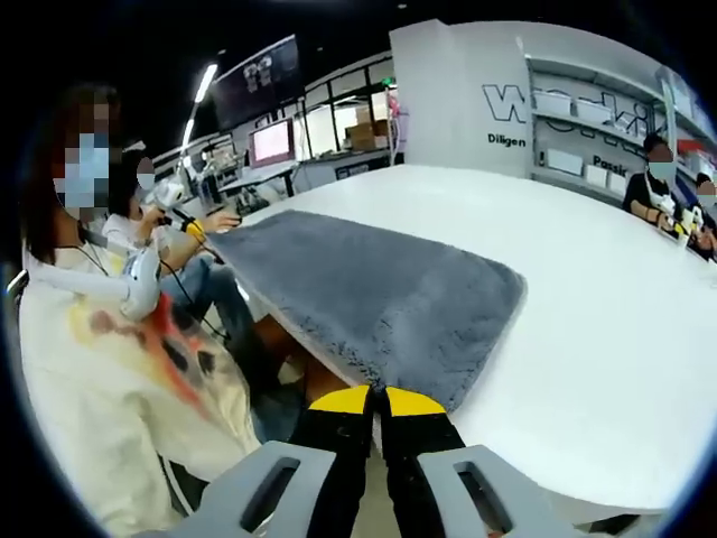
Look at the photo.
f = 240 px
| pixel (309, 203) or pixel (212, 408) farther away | pixel (309, 203) |
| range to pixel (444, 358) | 19.5 centimetres |
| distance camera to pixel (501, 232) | 43.1 centimetres |
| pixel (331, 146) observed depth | 415.7 centimetres |
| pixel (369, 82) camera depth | 290.4 centimetres |
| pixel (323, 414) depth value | 8.1 centimetres |
